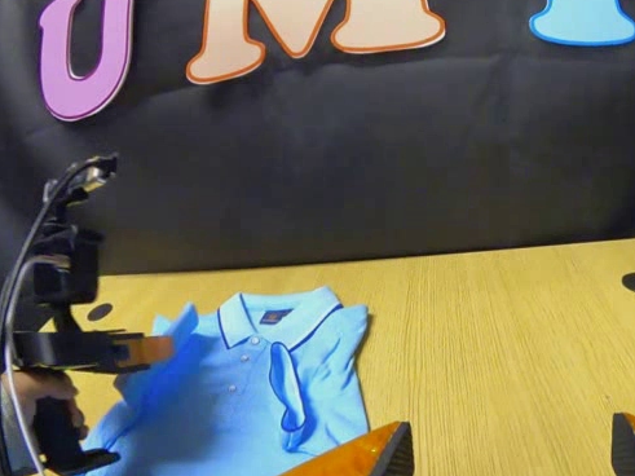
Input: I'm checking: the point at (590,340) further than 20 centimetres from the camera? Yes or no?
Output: yes
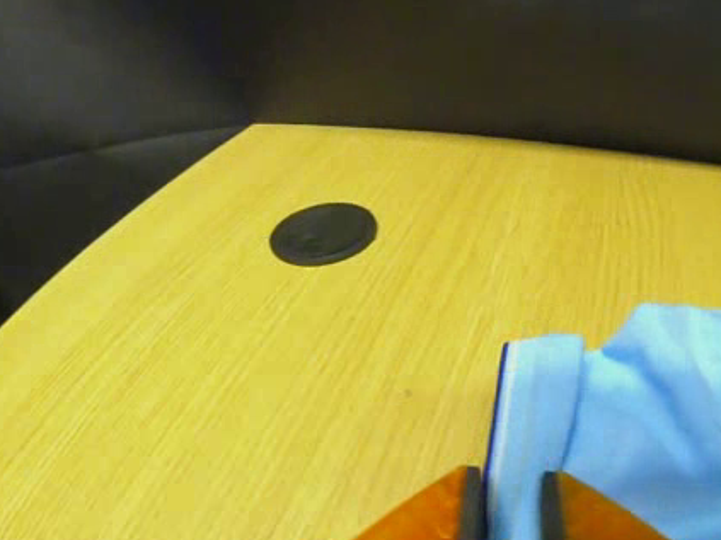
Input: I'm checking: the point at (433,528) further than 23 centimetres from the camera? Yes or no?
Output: no
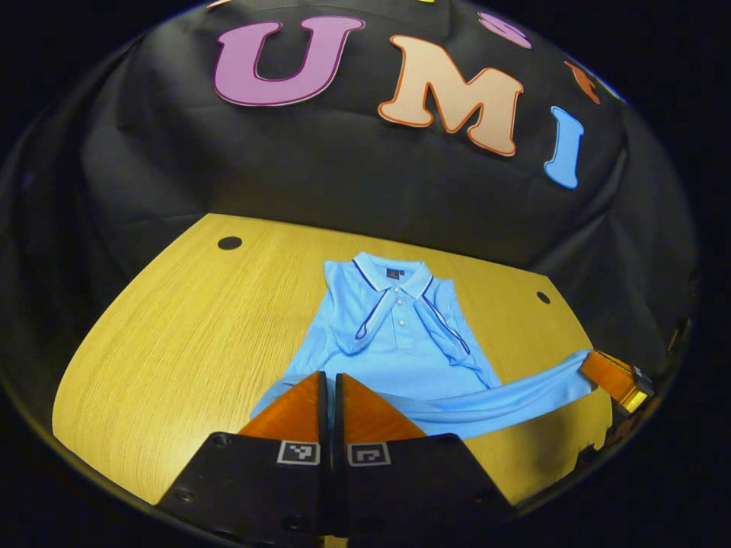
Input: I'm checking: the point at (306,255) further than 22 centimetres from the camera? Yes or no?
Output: yes
